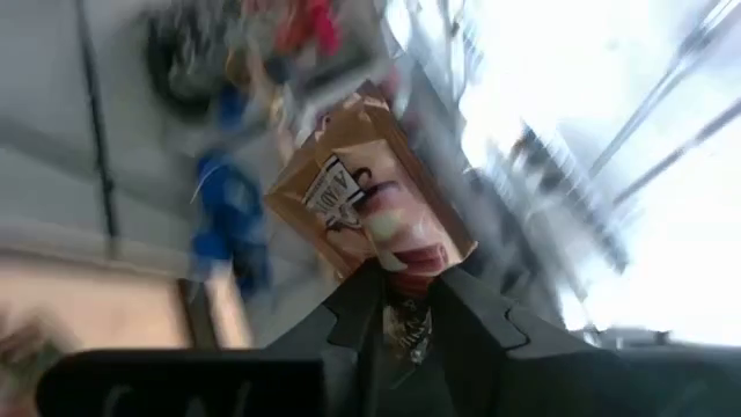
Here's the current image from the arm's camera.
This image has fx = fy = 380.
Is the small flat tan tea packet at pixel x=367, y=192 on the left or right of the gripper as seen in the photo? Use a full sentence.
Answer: Relative to the gripper, the small flat tan tea packet at pixel x=367, y=192 is on the left.
